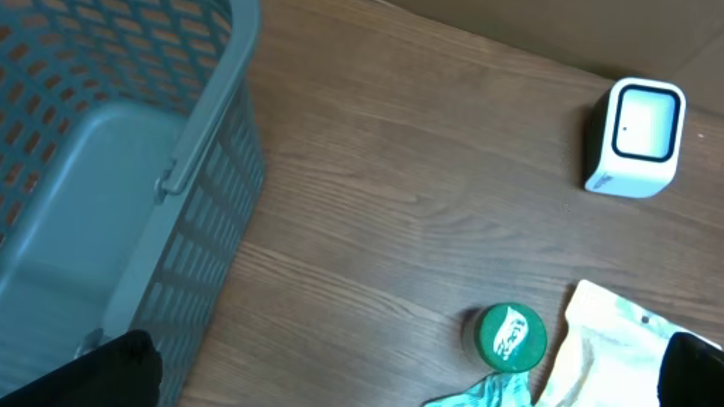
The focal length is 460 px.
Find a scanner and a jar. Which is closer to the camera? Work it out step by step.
Scanner: at (638, 137), depth ≈ 52.3 cm
Jar: at (511, 337), depth ≈ 43.4 cm
Depths: 43.4 < 52.3
Closer to the camera: jar
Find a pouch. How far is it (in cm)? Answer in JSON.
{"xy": [603, 369], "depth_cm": 48.6}
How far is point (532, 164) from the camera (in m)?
0.584
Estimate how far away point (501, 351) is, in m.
0.430
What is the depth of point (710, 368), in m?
0.078
